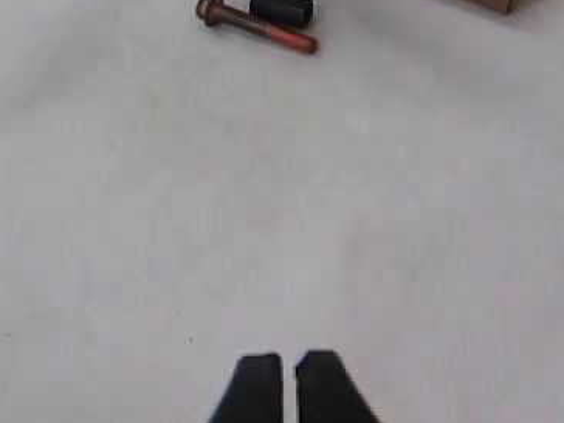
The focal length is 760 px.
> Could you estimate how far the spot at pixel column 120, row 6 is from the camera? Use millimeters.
466 millimeters
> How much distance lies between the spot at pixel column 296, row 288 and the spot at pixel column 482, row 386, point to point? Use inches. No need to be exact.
4 inches
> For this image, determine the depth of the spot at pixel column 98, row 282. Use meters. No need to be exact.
0.39 meters
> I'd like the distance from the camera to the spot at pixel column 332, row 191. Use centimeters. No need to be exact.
39 centimeters
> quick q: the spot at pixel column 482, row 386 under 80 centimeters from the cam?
Yes
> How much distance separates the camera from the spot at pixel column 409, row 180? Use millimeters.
390 millimeters
